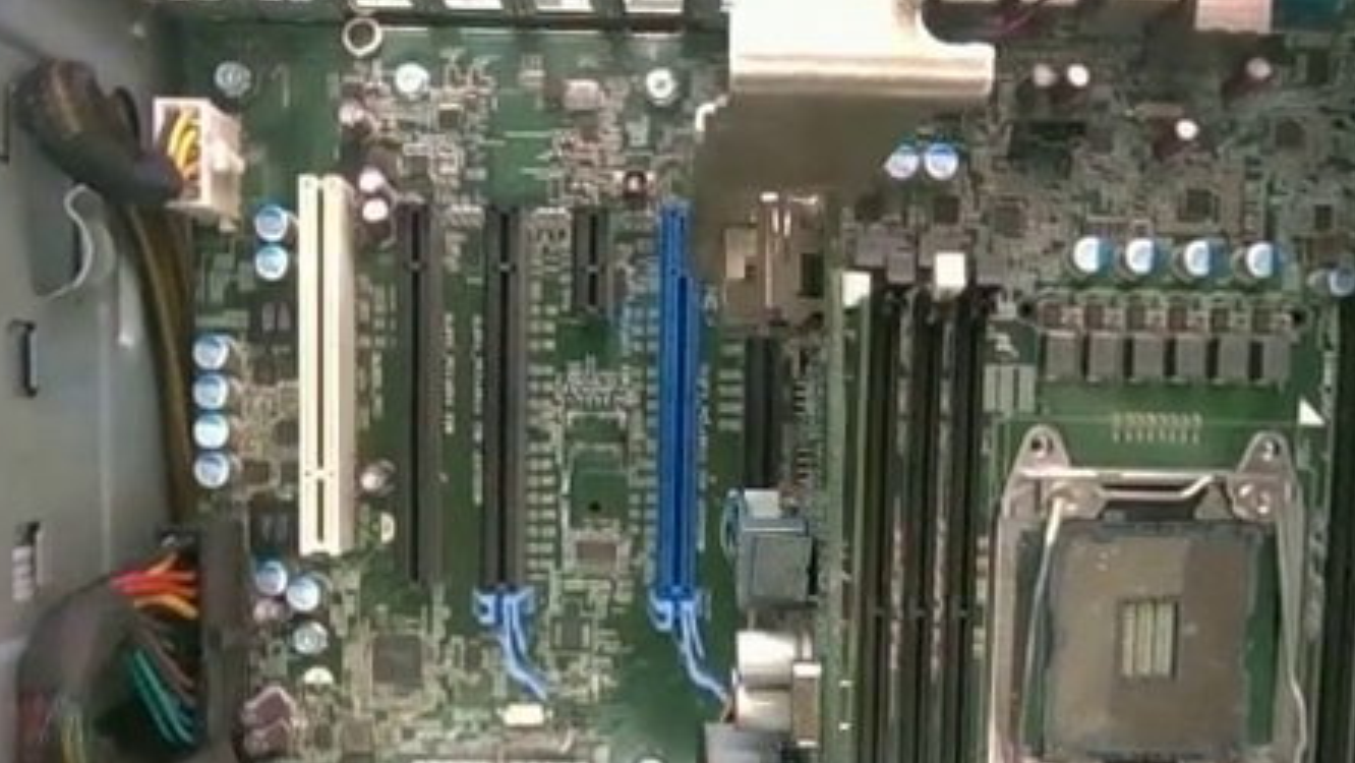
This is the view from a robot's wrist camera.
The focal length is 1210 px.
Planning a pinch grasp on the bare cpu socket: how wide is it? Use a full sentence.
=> The true width of the bare cpu socket is 2.0 inches.
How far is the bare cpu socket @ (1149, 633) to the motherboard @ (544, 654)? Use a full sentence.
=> A straight line from the bare cpu socket to the motherboard would be 5.8 inches long.
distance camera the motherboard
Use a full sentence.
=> The depth of the motherboard is 11.4 inches.
